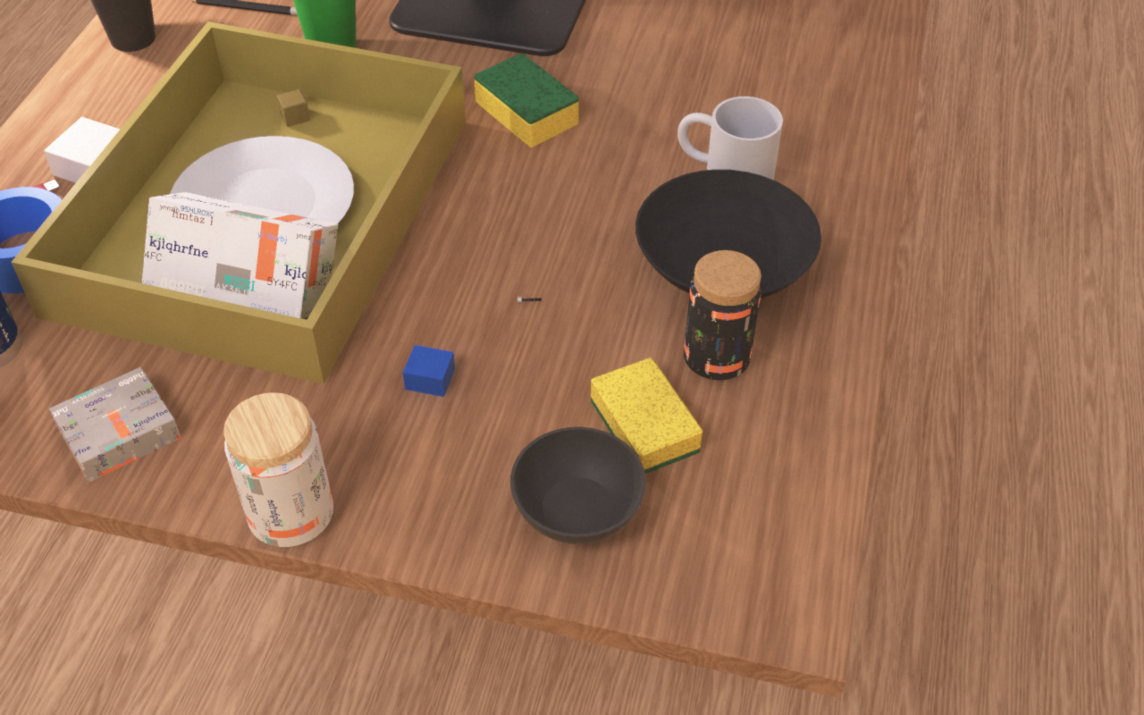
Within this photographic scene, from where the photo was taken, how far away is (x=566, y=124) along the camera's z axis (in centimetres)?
144.9

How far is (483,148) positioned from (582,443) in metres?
0.443

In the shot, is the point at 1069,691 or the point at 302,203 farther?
the point at 1069,691

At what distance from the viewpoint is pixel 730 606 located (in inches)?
41.62

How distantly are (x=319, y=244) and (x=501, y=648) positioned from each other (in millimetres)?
910

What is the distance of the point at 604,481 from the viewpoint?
1.130 meters

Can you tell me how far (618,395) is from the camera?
116.3 centimetres

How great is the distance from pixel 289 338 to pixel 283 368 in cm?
4.8

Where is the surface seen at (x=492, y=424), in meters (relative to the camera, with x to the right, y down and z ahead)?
(-0.071, 0.061, 1.180)

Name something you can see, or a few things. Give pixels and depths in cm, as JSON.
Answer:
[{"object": "jar", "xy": [278, 469], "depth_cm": 101.3}, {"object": "bowl", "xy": [577, 484], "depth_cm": 113.1}]

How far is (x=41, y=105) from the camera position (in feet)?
4.864

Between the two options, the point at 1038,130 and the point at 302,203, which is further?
the point at 1038,130

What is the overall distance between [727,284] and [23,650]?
4.368ft

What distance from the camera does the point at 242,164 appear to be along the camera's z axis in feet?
4.593

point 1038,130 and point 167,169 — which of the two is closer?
point 167,169

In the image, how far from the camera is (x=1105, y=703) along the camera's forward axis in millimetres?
1885

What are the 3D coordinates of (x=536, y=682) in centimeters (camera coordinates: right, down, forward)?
(-5.1, 47.2, 190.3)

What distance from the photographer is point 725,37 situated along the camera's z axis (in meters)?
1.577
